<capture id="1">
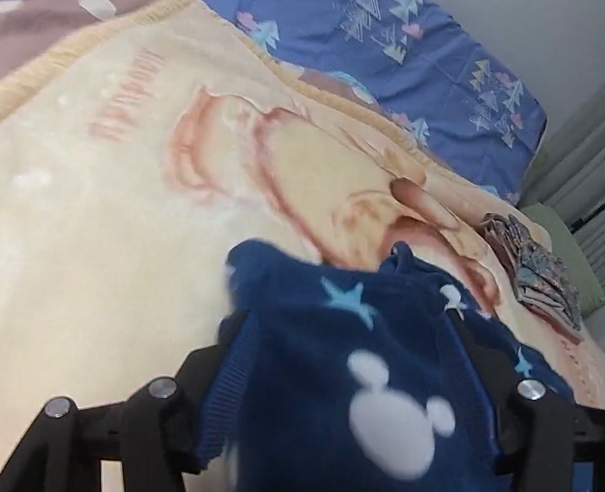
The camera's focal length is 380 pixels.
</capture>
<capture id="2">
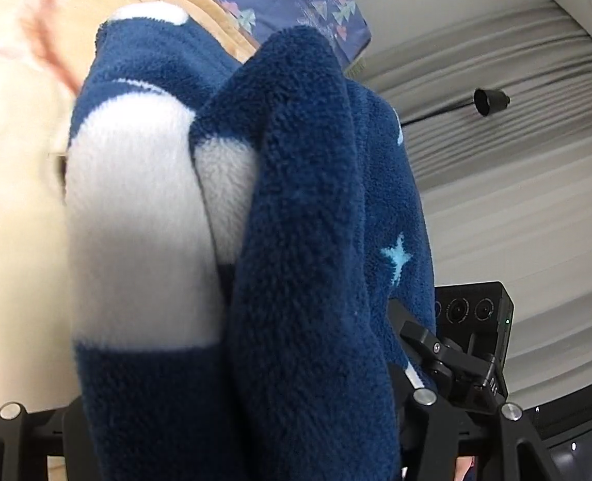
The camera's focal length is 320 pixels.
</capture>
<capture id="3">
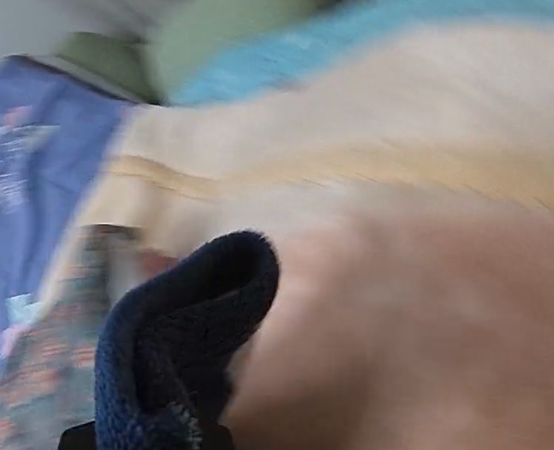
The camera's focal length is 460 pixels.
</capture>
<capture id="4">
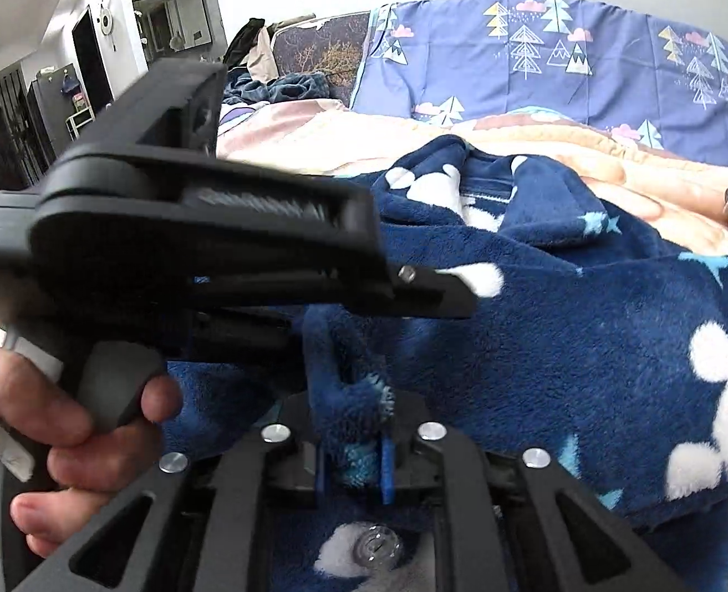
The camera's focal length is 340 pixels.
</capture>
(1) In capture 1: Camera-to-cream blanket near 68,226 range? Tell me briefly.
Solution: The depth of the cream blanket near 68,226 is 22.5 centimetres.
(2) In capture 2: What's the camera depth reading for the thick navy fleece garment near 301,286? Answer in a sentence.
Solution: The thick navy fleece garment near 301,286 appears at a camera distance of 5.6 centimetres.
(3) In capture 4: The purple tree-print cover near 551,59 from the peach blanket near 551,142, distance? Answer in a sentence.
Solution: The real-world distance between the purple tree-print cover near 551,59 and the peach blanket near 551,142 is approximately 49.6 centimetres.
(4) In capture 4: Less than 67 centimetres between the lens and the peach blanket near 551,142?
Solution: Yes
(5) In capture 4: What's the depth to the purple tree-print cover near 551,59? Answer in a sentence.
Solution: The picture puts the purple tree-print cover near 551,59 at a depth of 68.9 centimetres.
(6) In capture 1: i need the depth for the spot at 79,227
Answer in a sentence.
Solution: The distance between the lens and the spot at 79,227 is 22.9 centimetres.
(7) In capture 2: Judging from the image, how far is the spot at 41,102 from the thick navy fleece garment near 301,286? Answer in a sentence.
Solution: A straight line from the spot at 41,102 to the thick navy fleece garment near 301,286 would be 24.9 centimetres long.
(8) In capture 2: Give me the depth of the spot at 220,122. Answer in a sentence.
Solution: The distance from the camera to the spot at 220,122 comes out to 6.2 centimetres.
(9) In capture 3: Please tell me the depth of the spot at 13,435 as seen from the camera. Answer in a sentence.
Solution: The spot at 13,435 lies at roughly 25.1 centimetres from the camera.
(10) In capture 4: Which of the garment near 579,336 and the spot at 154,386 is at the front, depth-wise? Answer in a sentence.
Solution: From the camera's viewpoint, the closer of the garment near 579,336 and the spot at 154,386 is the spot at 154,386.
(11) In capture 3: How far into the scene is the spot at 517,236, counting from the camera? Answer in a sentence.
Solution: From where the picture was taken, the spot at 517,236 is about 18.0 centimetres away.
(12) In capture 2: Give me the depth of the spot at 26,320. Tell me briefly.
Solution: The spot at 26,320 is at a depth of 12.2 centimetres.
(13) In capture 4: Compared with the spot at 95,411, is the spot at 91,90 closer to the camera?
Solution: No
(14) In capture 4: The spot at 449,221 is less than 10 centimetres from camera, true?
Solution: No
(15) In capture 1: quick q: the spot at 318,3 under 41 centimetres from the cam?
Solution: No
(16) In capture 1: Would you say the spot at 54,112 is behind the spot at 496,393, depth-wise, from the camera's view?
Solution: Yes
